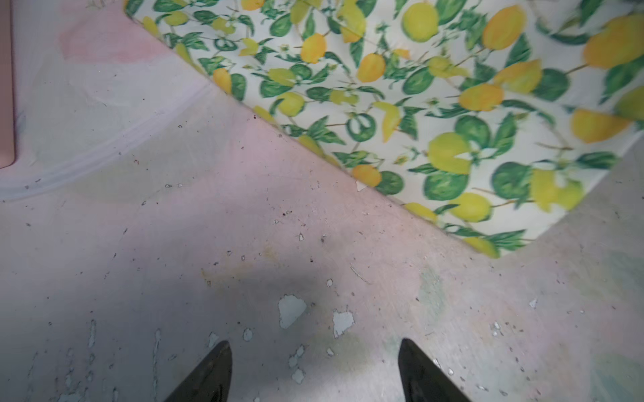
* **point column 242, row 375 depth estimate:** 14.6 cm
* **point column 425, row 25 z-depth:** 16.9 cm
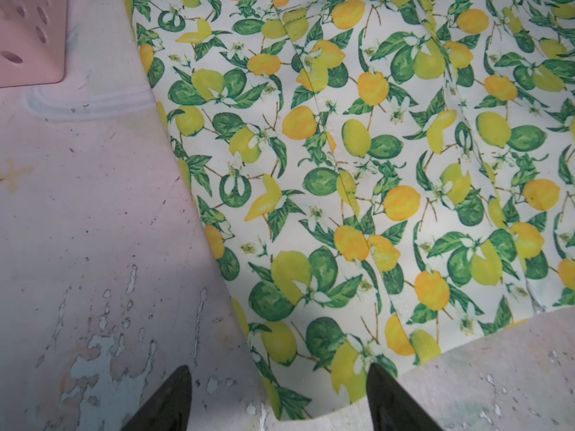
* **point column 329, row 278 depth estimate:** 14.3 cm
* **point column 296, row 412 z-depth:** 12.5 cm
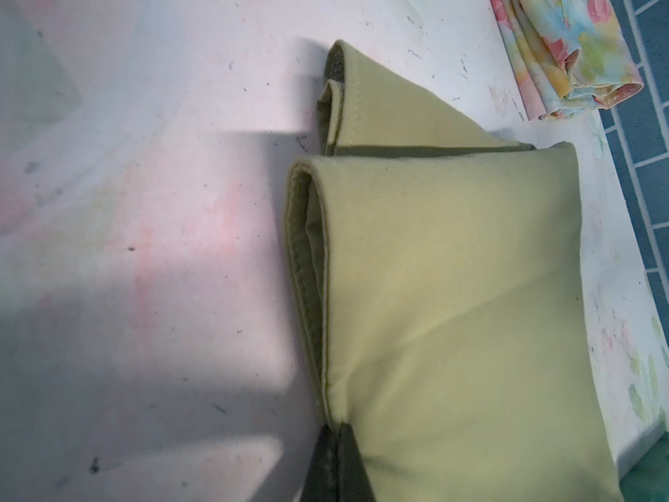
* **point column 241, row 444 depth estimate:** 8.3 cm
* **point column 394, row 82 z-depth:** 12.7 cm
